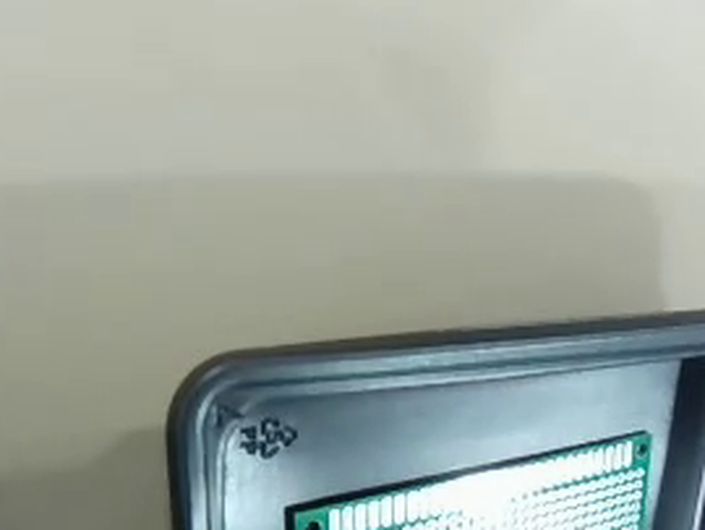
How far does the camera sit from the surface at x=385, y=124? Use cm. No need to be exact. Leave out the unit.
17
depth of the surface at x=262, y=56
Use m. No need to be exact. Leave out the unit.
0.16
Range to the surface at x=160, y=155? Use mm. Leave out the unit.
151
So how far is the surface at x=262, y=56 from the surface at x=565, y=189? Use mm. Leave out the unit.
66
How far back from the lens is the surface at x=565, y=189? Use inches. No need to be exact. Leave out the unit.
7
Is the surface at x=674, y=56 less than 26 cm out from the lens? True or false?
true
